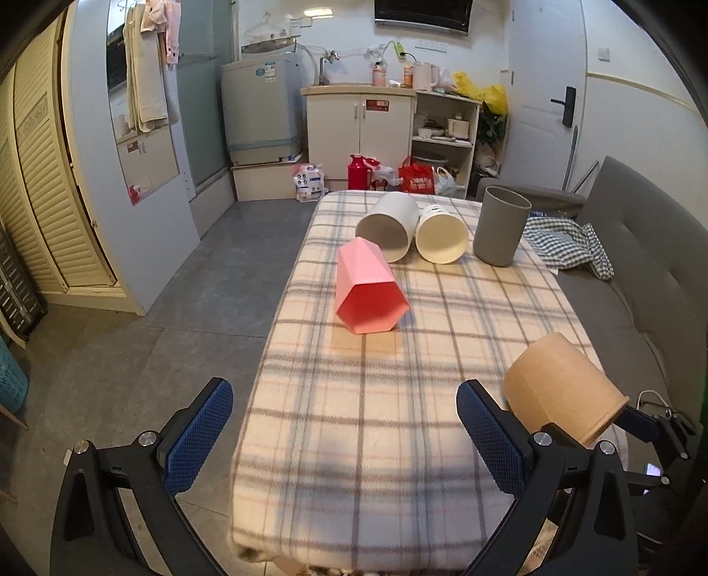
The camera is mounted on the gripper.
**Which horizontal direction does the pink hexagonal cup at pixel column 370, row 302 take toward the tan cup at pixel column 552, row 383 in this image, right or left?**
right

**Is the pink hexagonal cup at pixel column 370, row 302 skinnier than 100mm? (Y/N)**
Y.

**Taking the tan cup at pixel column 552, row 383 as the reference point, is the white cup at pixel column 441, row 235 to the right or to the left in the picture?**
left

